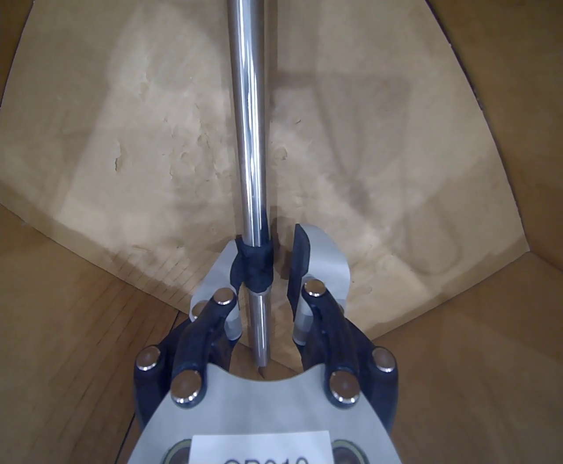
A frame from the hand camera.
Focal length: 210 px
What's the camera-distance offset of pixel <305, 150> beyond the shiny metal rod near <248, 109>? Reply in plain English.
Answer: That's about 0.026 m.
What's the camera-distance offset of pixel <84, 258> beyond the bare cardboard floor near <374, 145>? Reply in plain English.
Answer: That's about 0.034 m.
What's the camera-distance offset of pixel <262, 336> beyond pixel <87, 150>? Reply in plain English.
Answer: That's about 0.038 m.
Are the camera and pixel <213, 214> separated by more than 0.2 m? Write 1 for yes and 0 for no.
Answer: 0
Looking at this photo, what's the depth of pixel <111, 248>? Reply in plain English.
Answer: Roughly 0.134 m.
